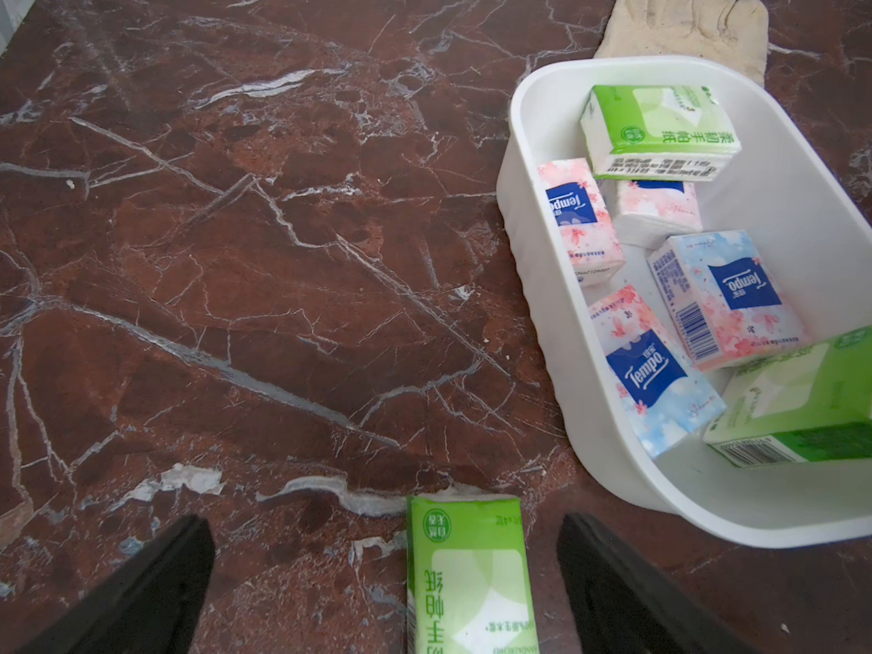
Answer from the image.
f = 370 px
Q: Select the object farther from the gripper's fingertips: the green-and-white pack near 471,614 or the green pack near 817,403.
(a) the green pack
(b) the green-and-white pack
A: a
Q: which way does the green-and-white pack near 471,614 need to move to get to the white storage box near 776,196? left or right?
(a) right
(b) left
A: a
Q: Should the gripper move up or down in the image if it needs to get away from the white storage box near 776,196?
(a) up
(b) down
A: b
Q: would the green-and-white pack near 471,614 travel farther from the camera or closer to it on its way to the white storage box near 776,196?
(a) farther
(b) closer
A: a
